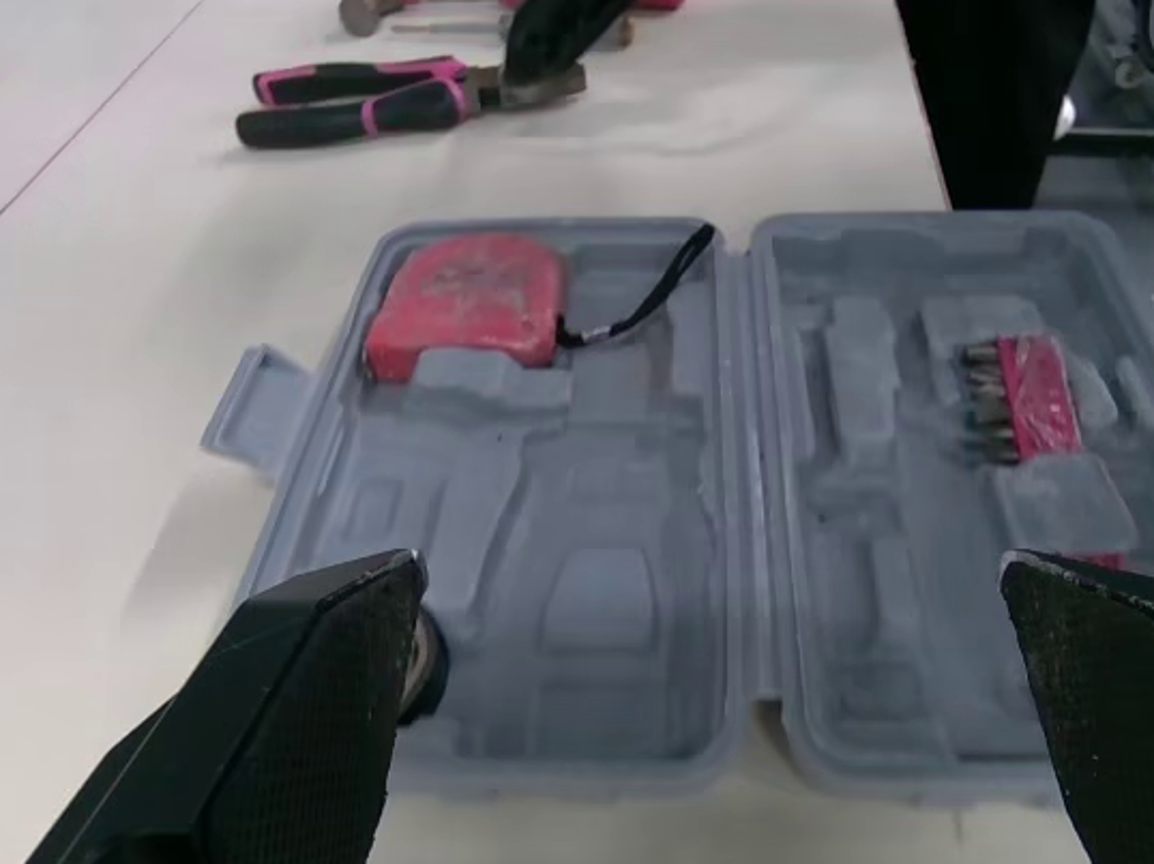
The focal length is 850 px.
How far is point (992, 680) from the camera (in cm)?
19.5
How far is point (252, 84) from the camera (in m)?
0.433
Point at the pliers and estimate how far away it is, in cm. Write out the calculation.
Position in the image: (432, 95)
Endpoints: (241, 115), (583, 69)
Apparent size = √((583 - 241)² + (115 - 69)²) = 345 px
Actual size ≈ 15.4 cm
Distance = focal length × actual size / apparent size = 850 × 15.4 / 345 = 37.9 cm
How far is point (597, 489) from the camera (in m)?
0.237
